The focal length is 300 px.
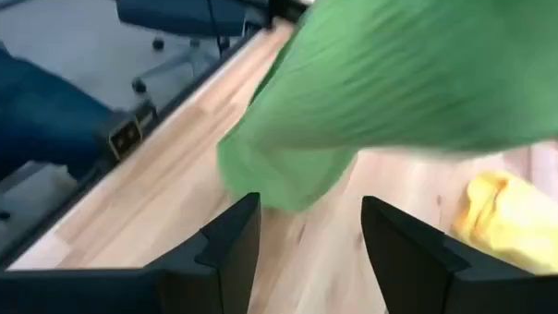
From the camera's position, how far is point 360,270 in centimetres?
34.7

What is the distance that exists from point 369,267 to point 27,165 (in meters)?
0.808

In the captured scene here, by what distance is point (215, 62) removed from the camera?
519 mm

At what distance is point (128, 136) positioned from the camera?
368 millimetres

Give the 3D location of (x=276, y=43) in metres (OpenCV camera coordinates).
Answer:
(-0.004, -0.220, 0.578)

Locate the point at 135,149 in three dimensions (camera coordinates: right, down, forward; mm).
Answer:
(-189, -10, 394)

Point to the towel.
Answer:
[394, 81]

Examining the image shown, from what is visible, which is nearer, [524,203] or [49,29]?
[524,203]

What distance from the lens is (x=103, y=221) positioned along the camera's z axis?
0.336 meters

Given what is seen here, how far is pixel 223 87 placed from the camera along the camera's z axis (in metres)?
0.487

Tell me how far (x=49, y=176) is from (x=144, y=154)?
3.581 ft

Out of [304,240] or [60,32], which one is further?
[60,32]

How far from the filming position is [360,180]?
421 millimetres

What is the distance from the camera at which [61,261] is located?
307mm

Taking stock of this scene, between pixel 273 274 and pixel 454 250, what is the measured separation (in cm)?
28.9

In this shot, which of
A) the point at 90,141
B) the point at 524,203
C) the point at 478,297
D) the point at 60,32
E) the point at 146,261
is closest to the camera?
the point at 478,297

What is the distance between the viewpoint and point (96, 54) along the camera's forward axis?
1.644m

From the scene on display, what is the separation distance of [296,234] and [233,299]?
29.9 cm
